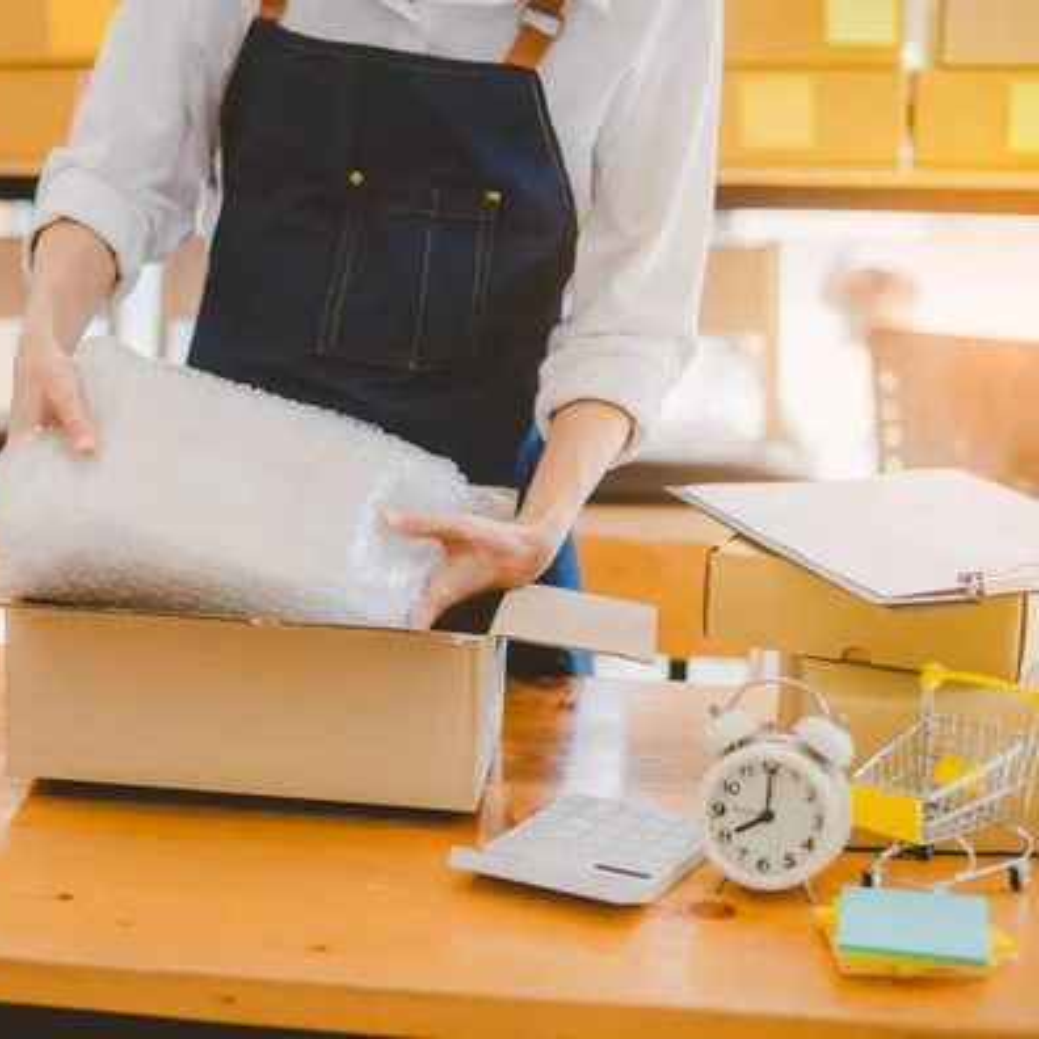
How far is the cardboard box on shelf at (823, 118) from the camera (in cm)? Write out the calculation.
Opposite edges: (721, 117), (905, 119)
Physical size ≈ 22.1 cm
Apparent size = sqrt((905 - 721)^2 + (119 - 117)^2) = 184 px
Focal length ≈ 3420 px
Distance = focal length * physical size / apparent size = 3420 * 22.1 / 184 = 410.8 cm
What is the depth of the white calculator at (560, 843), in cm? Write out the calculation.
Opposite edges: (453, 846), (672, 886)
Physical size ≈ 14.7 cm
Apparent size = sqrt((672 - 453)^2 + (886 - 846)^2) = 223 px
Distance = focal length * physical size / apparent size = 3420 * 14.7 / 223 = 225.4 cm
